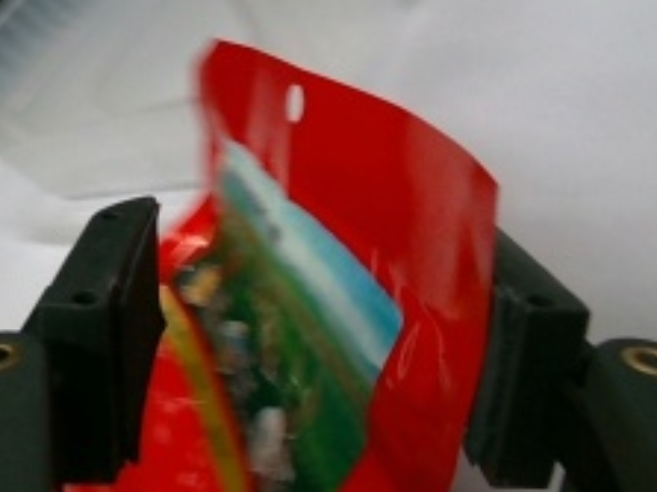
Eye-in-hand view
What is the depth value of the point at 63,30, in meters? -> about 0.374 meters
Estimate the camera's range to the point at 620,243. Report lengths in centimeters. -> about 16.0 centimeters
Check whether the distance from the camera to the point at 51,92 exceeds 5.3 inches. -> yes
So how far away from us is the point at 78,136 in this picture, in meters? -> about 0.272 meters
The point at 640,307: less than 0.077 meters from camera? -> no
